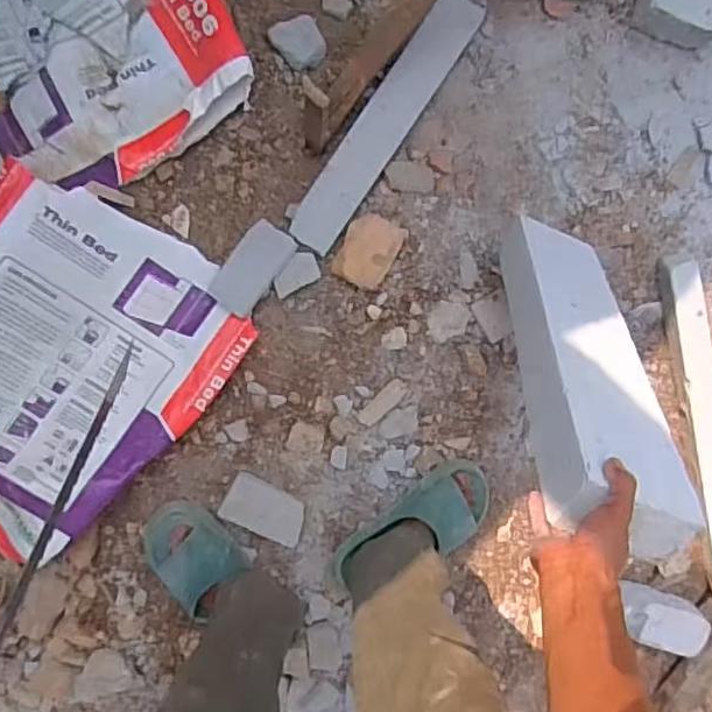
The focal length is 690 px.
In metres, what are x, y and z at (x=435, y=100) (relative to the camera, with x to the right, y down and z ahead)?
(0.123, -0.395, 1.054)

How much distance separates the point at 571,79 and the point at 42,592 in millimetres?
1165

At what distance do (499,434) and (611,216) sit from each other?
406 mm

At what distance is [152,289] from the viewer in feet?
3.385

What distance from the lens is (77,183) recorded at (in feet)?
3.194

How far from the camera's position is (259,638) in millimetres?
896

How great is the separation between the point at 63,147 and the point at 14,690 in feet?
2.773

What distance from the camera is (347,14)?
1.025 metres

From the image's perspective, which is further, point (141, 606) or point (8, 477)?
point (141, 606)

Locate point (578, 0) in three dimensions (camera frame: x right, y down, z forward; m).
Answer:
(0.353, -0.564, 1.076)

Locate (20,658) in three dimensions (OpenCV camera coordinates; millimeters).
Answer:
(-529, 478, 1094)

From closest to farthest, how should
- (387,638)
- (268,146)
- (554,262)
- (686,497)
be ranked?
1. (686,497)
2. (387,638)
3. (554,262)
4. (268,146)

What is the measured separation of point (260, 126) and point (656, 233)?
0.671 metres

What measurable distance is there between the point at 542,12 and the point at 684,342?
577 mm

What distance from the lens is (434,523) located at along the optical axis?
41.40 inches

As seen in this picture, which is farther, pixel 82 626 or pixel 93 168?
pixel 82 626

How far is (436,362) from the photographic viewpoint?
3.695ft

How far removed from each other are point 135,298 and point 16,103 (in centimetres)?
31.8

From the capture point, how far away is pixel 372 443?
1132 millimetres

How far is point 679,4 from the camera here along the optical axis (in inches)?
40.26

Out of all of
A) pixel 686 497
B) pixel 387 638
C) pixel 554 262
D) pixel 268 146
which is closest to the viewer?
pixel 686 497

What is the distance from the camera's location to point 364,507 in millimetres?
1141
